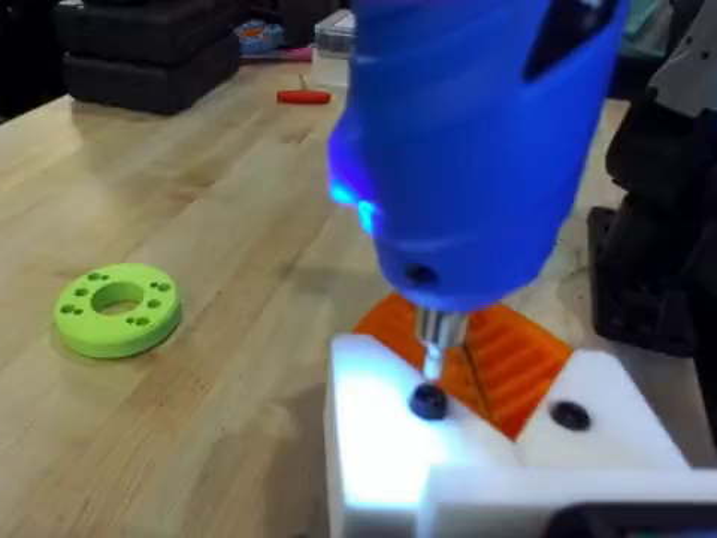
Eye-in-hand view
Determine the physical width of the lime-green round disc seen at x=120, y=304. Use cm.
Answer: 8.5 cm
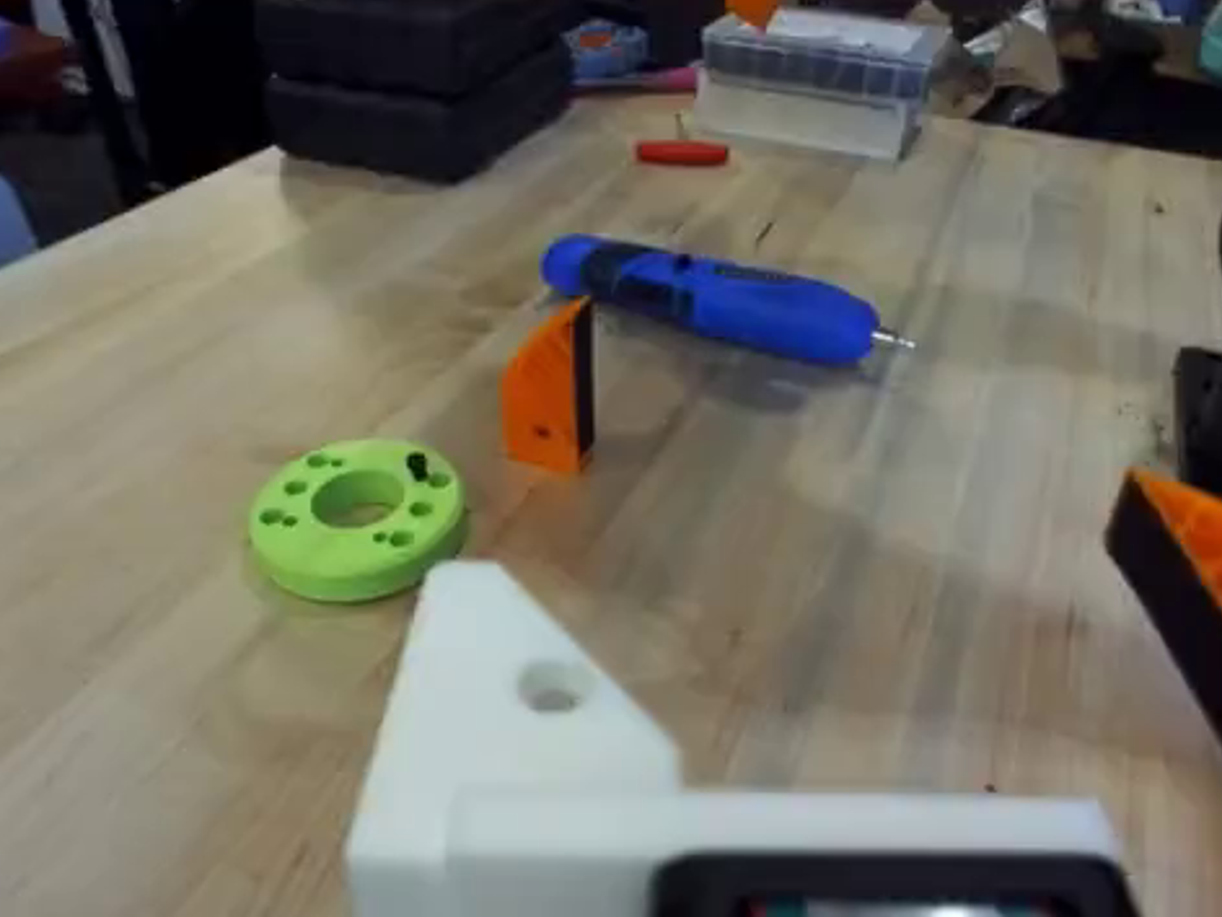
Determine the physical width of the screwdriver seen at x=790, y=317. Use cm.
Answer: 4.1 cm
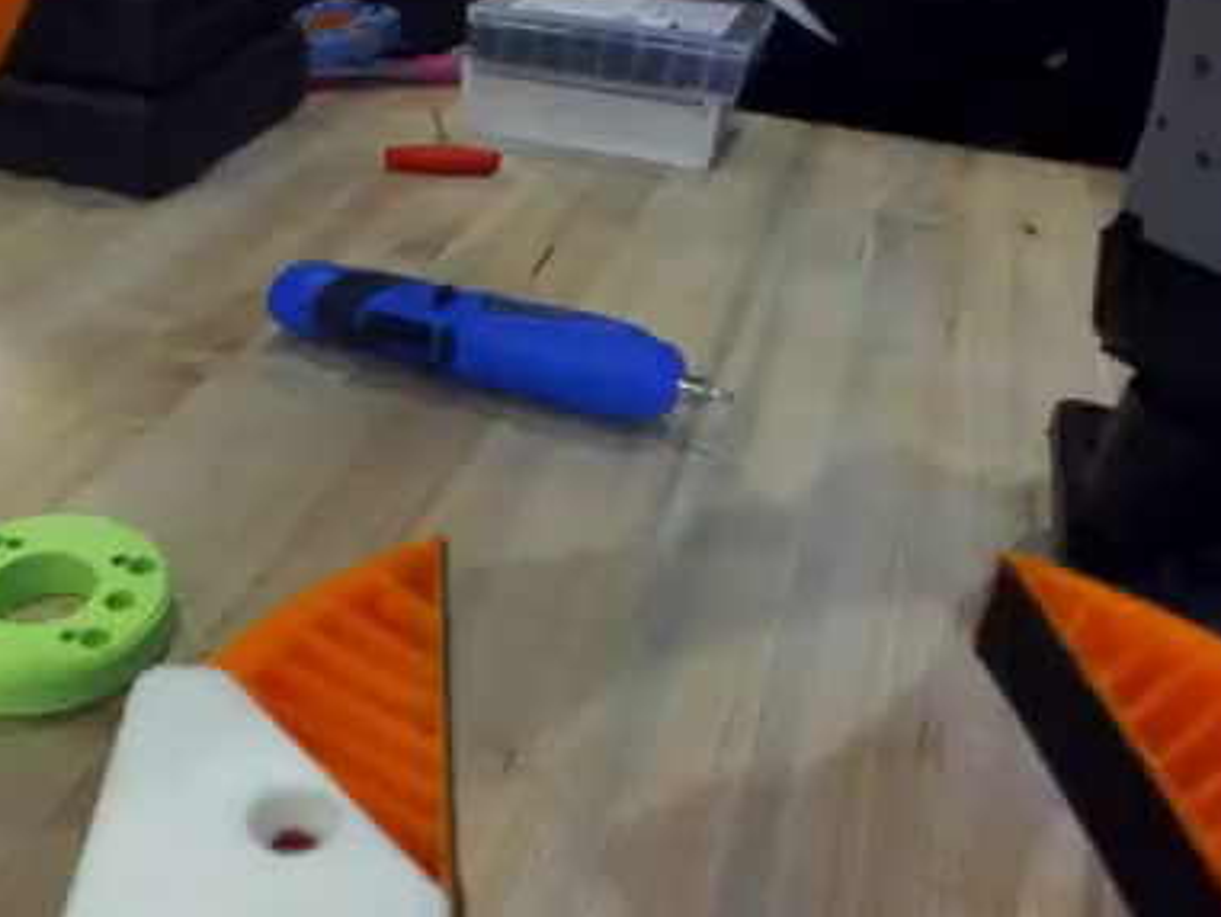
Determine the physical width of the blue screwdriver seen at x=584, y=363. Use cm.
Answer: 4.1 cm
